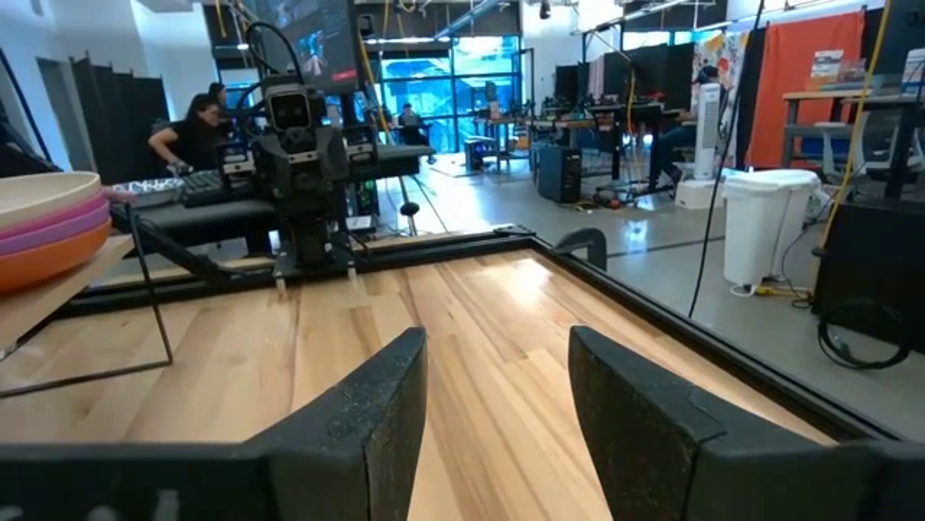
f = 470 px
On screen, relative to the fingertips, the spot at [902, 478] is lower.
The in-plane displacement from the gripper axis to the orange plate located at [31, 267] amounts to 0.290 m left and 0.052 m down.
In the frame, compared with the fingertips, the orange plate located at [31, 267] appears higher.
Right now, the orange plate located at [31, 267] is 0.348 m from the gripper tips.
